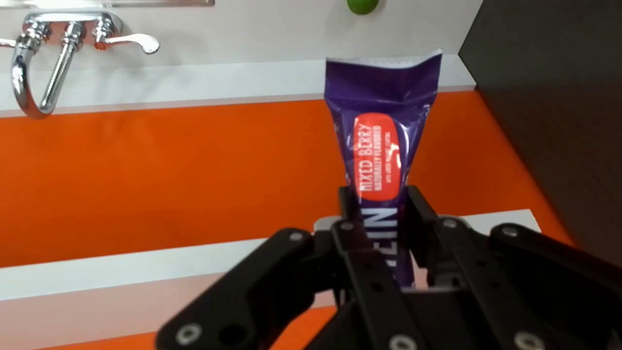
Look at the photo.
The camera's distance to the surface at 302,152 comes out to 63.9 centimetres.
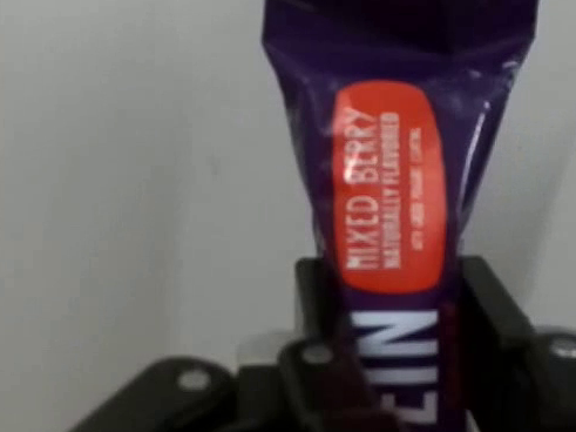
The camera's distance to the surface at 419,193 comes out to 15.3 centimetres.
